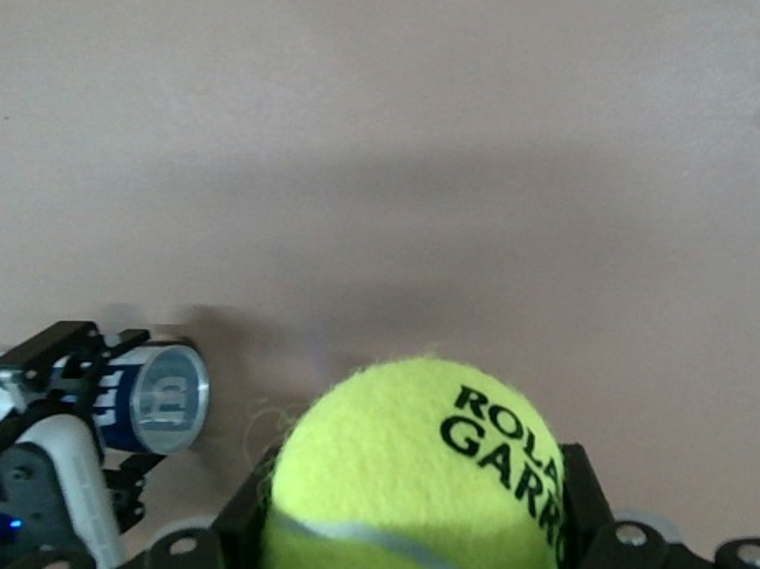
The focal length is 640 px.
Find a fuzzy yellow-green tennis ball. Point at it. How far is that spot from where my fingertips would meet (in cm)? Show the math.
Where the fingertips would meet: at (425, 470), depth ≈ 16.4 cm
Fuzzy yellow-green tennis ball: at (418, 506), depth ≈ 10.6 cm
Forward = object depth - fingertip depth = 10.6 - 16.4 = -5.8 cm
Right of the fingertips ≈ 0.3 cm
Down from the fingertips ≈ -1.5 cm
Distance = sqrt(forward^2 + right^2 + down^2) = sqrt((-5.8)^2 + 0.3^2 + (-1.5)^2) = 6.0 cm
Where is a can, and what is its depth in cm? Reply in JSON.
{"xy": [153, 401], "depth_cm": 40.3}
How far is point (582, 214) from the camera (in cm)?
40.1
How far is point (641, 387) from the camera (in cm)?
41.0
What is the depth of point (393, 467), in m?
0.11
